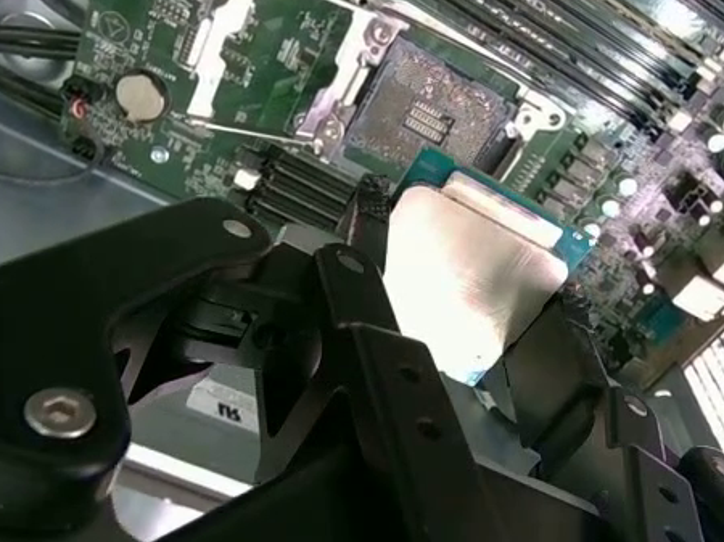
point (481, 18) distance to camera (centimetres): 25.7
depth gap point (45, 106) vs point (184, 359) (centimetres): 20.9
distance camera to point (374, 58) (centimetres): 26.6
camera range to point (58, 356) (centimetres): 6.8
